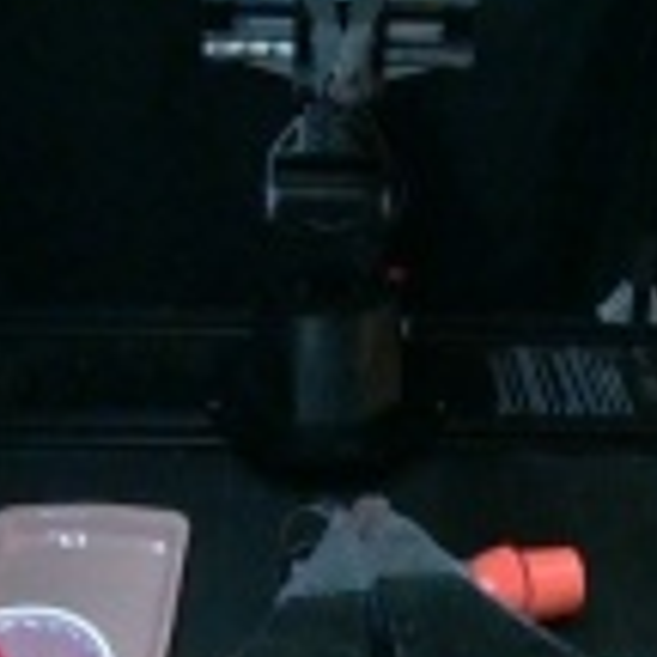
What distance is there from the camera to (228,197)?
0.88 meters

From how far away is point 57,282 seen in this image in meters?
0.91

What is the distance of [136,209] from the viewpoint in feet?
2.90

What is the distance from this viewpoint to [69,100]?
85.8 cm

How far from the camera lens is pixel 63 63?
33.39 inches

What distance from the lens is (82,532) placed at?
629 millimetres
